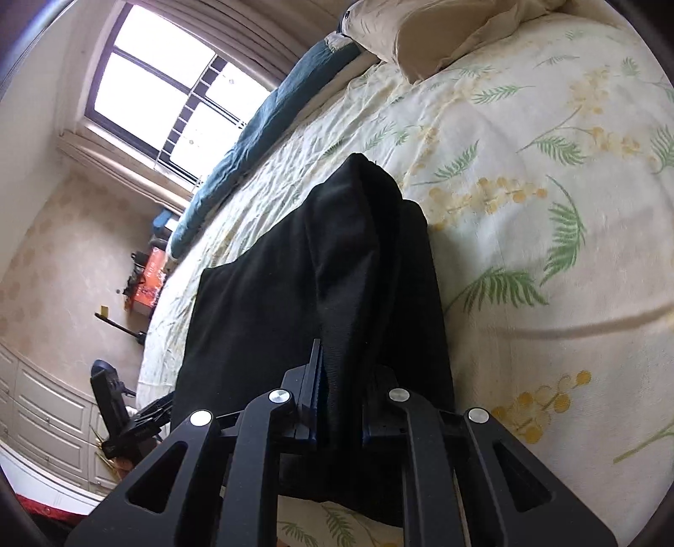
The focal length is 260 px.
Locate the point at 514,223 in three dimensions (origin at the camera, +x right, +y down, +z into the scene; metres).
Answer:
(0.086, -0.029, 0.104)

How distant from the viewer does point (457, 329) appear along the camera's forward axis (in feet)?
0.358

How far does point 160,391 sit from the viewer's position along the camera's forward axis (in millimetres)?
506

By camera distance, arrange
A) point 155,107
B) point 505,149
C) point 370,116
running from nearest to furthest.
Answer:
1. point 505,149
2. point 370,116
3. point 155,107

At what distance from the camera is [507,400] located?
0.079 metres

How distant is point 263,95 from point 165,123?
909mm

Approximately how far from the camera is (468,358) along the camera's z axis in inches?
3.93

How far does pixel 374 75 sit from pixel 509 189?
0.466 metres

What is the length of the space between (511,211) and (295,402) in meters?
0.130

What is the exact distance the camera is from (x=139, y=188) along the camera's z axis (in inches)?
64.70

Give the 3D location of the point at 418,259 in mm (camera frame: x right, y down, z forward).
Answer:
(37, -11, 120)

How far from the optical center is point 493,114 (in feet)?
0.457

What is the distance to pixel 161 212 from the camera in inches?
72.21

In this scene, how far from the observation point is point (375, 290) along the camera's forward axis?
0.318 ft

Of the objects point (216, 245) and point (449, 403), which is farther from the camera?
point (216, 245)

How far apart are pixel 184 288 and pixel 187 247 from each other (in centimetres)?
53.0

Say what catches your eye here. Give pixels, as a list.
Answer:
- black pants (329,261)
- window (169,97)

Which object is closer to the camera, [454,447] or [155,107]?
[454,447]
